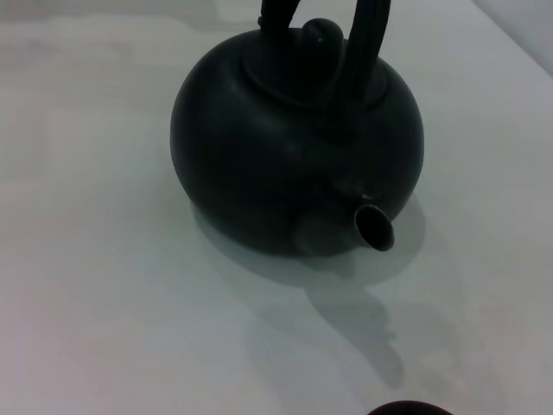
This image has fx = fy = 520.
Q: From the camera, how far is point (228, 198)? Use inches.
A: 9.3
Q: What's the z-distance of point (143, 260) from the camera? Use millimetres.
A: 260
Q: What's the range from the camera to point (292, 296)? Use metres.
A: 0.259
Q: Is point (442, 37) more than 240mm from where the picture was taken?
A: Yes.
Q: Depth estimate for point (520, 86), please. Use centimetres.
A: 44.8
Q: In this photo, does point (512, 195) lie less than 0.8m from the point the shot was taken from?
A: Yes.
